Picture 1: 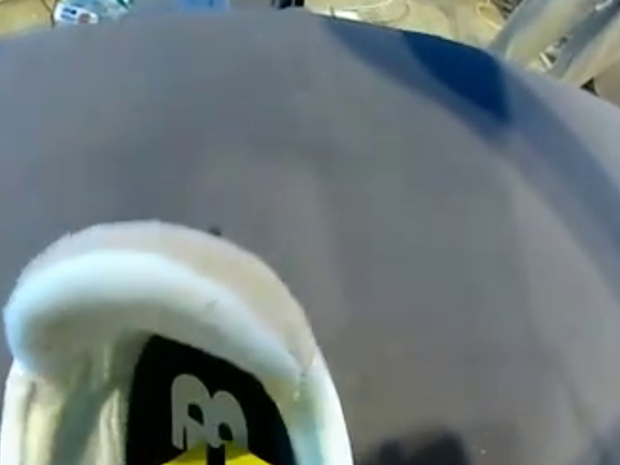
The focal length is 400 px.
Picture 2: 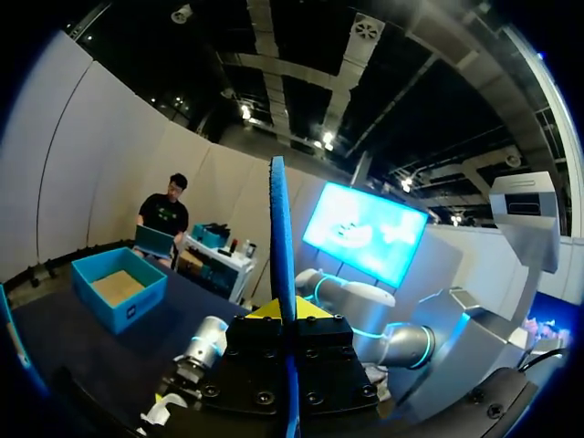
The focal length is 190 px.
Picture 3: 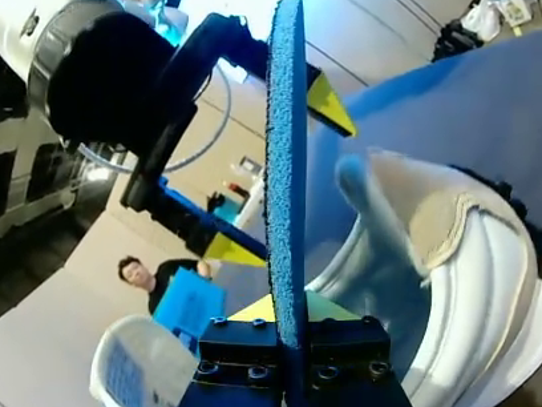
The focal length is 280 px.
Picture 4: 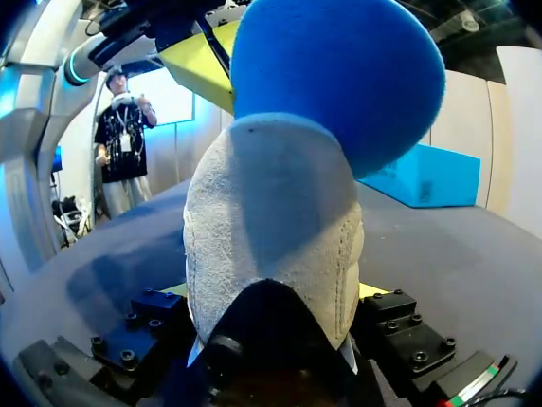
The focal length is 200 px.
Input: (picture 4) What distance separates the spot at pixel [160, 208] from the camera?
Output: 39.1 cm
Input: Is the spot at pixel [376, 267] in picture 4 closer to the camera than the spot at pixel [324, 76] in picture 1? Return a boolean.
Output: true
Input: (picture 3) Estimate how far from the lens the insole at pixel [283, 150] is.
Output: 6.4 cm
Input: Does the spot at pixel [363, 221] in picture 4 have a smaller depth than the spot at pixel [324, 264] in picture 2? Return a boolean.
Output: true
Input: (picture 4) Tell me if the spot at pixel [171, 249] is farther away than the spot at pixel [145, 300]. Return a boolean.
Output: true
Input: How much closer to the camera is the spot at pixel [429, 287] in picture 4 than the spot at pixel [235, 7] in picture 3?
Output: 122.7 cm
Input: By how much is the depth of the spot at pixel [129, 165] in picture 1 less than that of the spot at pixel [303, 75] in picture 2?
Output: 309.6 cm
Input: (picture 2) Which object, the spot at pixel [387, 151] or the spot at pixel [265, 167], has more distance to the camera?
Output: the spot at pixel [387, 151]
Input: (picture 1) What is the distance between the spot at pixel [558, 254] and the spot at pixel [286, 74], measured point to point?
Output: 20.3 cm
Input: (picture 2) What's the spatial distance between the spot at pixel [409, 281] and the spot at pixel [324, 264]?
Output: 115.6 cm
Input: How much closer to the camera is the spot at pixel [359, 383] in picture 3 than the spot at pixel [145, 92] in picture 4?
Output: 150.9 cm
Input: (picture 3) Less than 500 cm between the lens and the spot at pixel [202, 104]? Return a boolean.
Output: true
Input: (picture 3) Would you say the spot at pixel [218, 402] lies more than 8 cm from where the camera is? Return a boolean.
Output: false
